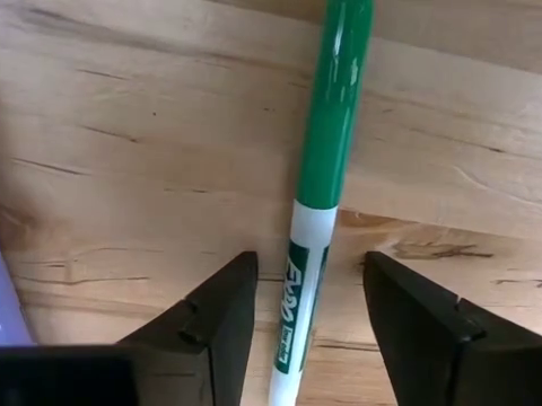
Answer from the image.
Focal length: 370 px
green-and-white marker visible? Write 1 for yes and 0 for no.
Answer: 1
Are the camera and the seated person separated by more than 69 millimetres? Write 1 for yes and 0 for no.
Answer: not visible
